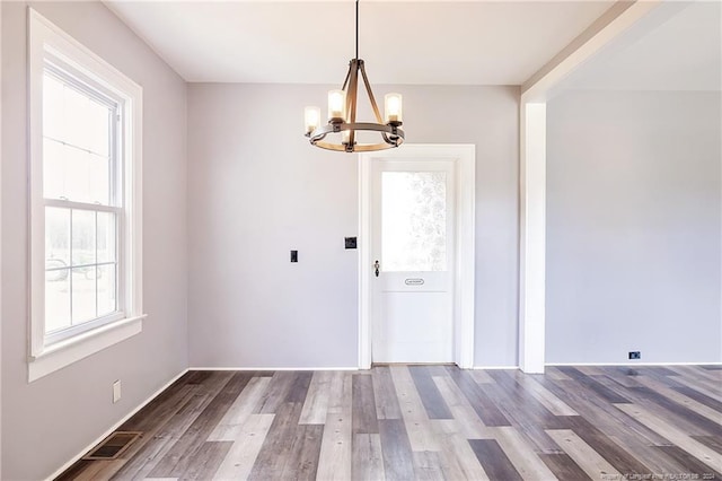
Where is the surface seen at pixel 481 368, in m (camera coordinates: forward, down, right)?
(3.49, 1.24, 1.16)

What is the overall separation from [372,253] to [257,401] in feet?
5.42

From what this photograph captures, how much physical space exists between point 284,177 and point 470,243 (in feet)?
6.18

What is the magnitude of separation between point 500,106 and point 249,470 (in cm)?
353

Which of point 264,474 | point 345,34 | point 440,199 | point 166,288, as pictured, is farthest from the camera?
point 440,199

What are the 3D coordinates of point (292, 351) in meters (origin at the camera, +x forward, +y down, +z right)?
(3.49, 1.07, -0.66)

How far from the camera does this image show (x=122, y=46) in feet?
8.08

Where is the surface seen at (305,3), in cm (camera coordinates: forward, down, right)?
(225, -147, -35)

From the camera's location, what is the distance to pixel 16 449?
1.69 metres

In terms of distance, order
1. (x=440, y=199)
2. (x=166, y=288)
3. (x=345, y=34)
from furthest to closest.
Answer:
(x=440, y=199), (x=166, y=288), (x=345, y=34)

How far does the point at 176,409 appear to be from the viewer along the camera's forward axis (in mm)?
2695

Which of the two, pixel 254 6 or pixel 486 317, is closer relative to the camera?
pixel 254 6

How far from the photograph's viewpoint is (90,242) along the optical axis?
7.43 feet

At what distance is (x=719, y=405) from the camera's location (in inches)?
109

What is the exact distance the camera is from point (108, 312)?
245cm

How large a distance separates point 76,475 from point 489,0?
3.58 metres

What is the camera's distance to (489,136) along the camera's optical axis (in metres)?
3.48

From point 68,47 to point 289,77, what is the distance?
168 centimetres

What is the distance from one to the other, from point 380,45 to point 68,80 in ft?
6.60

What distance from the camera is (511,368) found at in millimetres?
3494

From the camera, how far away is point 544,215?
11.0 feet

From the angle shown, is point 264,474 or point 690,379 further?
point 690,379

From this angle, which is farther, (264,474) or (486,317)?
(486,317)
